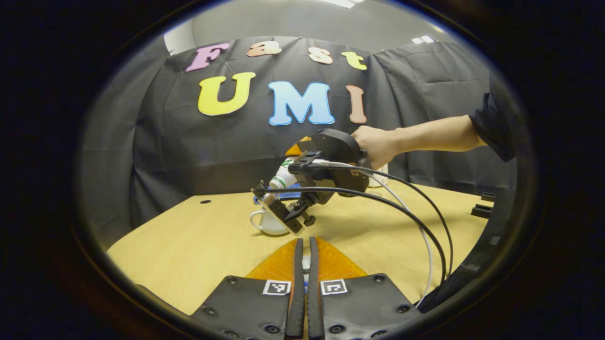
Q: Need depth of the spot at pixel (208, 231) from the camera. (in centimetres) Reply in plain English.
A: Along the camera's viewing axis, the spot at pixel (208, 231) is 35.0 centimetres out.
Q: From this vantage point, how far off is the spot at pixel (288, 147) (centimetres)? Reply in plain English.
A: The spot at pixel (288, 147) sits 82.1 centimetres from the camera.
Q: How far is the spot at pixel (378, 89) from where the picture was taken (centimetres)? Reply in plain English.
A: The distance between the lens and the spot at pixel (378, 89) is 87.5 centimetres.
